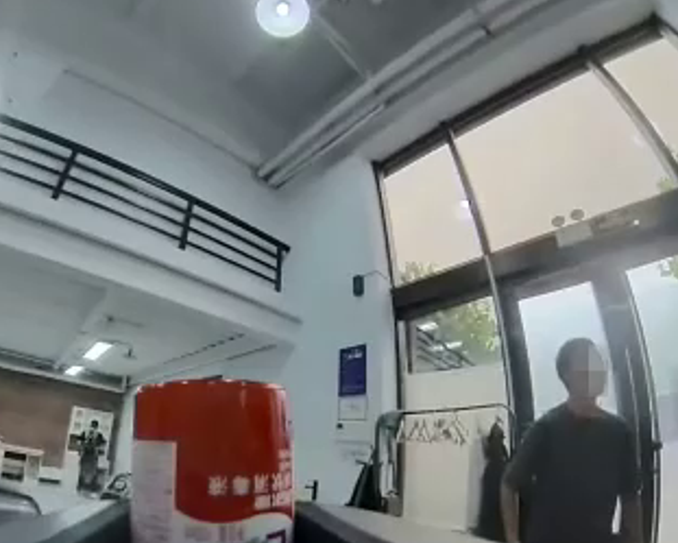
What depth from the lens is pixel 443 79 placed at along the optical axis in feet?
11.429

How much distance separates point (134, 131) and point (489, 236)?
3.729 m

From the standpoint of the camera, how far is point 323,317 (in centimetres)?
349.4

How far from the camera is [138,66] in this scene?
11.026ft

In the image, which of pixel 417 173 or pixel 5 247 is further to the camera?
pixel 417 173

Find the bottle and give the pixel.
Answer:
(212,541)

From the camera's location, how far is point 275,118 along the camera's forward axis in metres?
4.691

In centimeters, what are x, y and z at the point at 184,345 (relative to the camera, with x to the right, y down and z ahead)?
(-221.1, 105.8, 433.3)

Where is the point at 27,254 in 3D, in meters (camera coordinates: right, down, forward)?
(-2.183, -0.240, 1.686)

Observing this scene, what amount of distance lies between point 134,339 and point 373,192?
3715mm

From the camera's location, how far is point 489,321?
2.802m

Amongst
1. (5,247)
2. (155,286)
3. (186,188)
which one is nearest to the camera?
(5,247)

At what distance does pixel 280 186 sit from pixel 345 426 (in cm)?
342.9

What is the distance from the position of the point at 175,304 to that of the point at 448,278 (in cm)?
243.5

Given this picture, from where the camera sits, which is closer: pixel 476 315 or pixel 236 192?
pixel 476 315

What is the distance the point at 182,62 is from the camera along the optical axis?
3592 mm

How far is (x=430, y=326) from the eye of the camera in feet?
10.221

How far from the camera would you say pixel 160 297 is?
247.8cm
